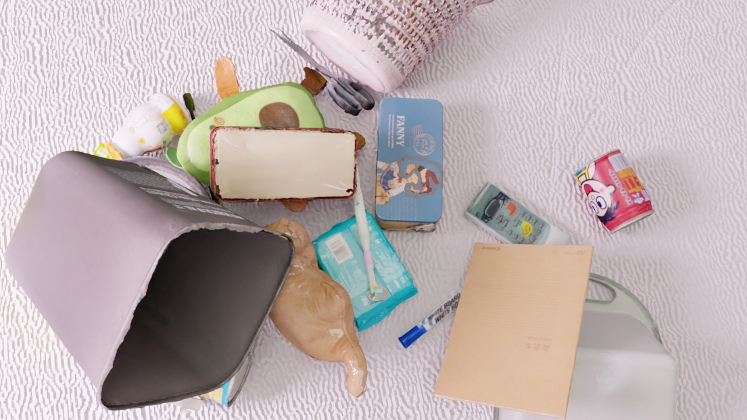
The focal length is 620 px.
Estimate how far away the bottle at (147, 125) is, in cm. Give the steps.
Edge pixels: (116, 152), (178, 103)
True size: about 10.4 cm
Size in the image = sqrt((178 - 116)^2 + (152 - 103)^2) = 79 px
Depth = focal length * true size / size in the image = 620 * 10.4 / 79 = 81.6 cm
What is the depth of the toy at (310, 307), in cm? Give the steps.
Edge pixels: (265, 227), (366, 377)
True size: about 21.2 cm
Size in the image = sqrt((366 - 265)^2 + (377 - 227)^2) = 181 px
Depth = focal length * true size / size in the image = 620 * 21.2 / 181 = 72.6 cm
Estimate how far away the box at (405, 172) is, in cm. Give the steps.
Edge pixels: (413, 98), (408, 230)
True size: about 17.4 cm
Size in the image = sqrt((413 - 408)^2 + (230 - 98)^2) = 132 px
Depth = focal length * true size / size in the image = 620 * 17.4 / 132 = 81.7 cm
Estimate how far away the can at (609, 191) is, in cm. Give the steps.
Edge pixels: (594, 160), (632, 223)
True size: about 9.5 cm
Size in the image = sqrt((632 - 594)^2 + (223 - 160)^2) = 74 px
Depth = focal length * true size / size in the image = 620 * 9.5 / 74 = 79.6 cm
